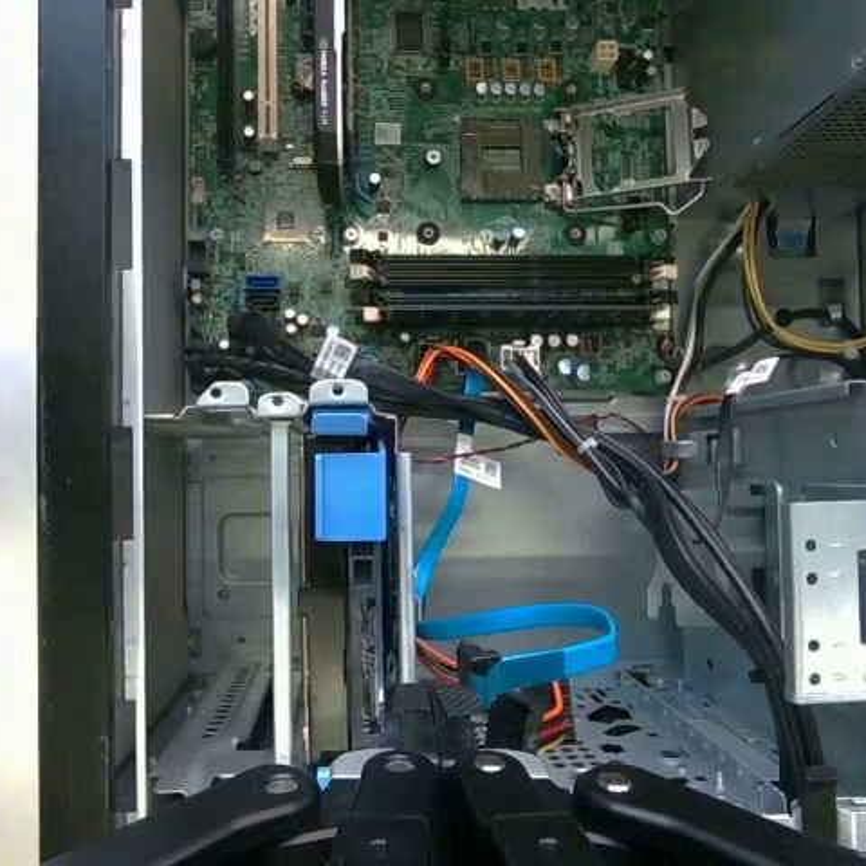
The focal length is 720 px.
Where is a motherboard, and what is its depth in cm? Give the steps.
Location: (419, 172)
Edges: (188, 196), (672, 196)
Size in pixels = 672 - 188 = 484 px
Physical size ≈ 23.7 cm
Distance = focal length × physical size / size in pixels = 720 × 23.7 / 484 = 35.3 cm
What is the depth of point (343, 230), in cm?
35.7
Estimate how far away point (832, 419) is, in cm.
24.5
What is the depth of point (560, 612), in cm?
24.2
